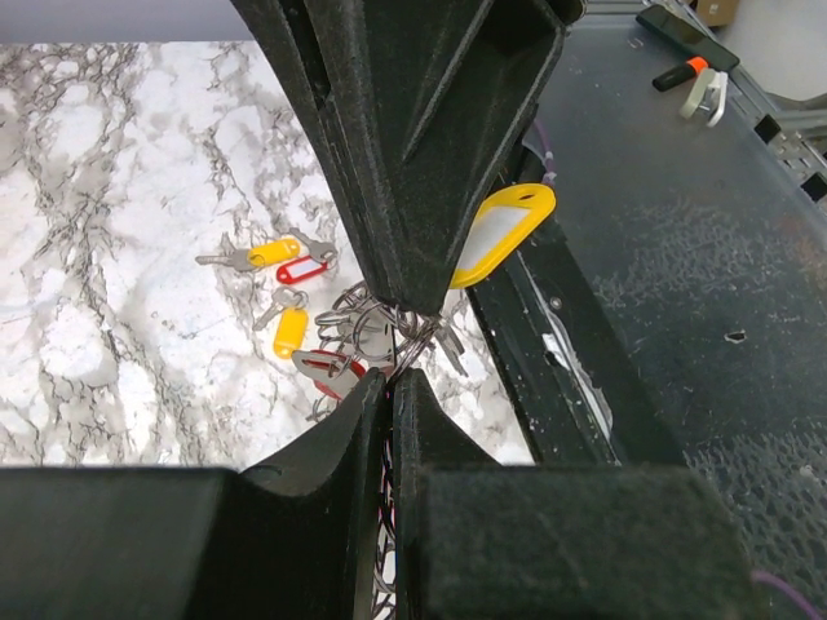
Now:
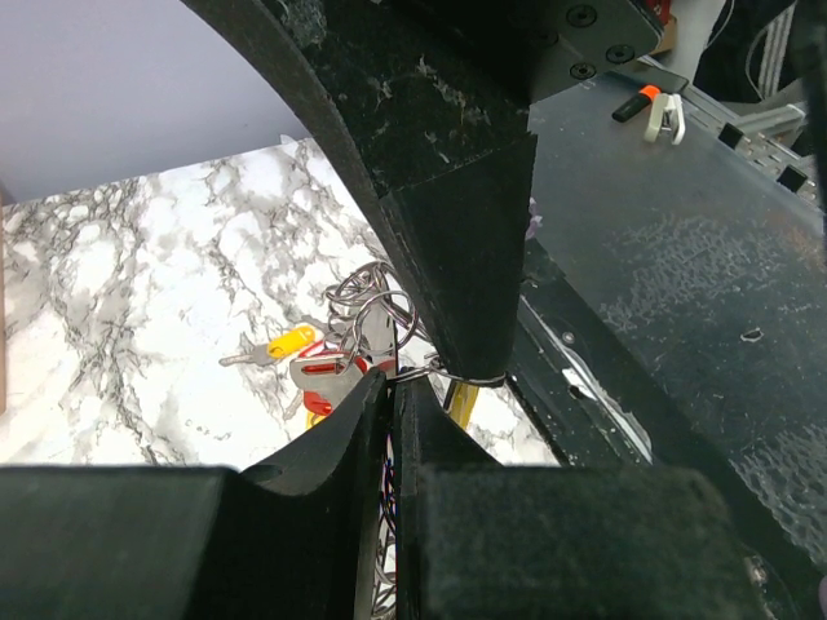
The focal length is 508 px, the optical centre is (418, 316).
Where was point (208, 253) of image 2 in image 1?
[202, 142]
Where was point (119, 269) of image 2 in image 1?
[104, 140]
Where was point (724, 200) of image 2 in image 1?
[743, 195]
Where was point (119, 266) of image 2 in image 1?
[104, 137]
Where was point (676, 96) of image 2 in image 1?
[723, 74]
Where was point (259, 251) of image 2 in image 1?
[256, 150]
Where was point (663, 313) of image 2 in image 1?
[655, 297]
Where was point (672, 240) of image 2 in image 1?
[681, 226]
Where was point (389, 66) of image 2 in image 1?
moved
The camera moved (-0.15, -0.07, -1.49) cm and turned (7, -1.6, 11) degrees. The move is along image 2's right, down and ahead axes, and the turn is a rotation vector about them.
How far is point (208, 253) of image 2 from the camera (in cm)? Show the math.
Match in image 1: (202, 142)
Lens distortion: small
Without the rotation = (202, 142) rotated by (-7, 1.6, -11) degrees = (202, 251)
Parallax in x = 202 - 208 = -6 px, too small to triangulate
Depth by eye ≈ 55.7 cm
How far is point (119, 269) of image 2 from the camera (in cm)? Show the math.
Match in image 1: (104, 140)
Lens distortion: small
Without the rotation = (104, 140) rotated by (-7, 1.6, -11) degrees = (111, 267)
Parallax in x = 111 - 119 = -8 px, too small to triangulate
Depth by eye ≈ 53.8 cm
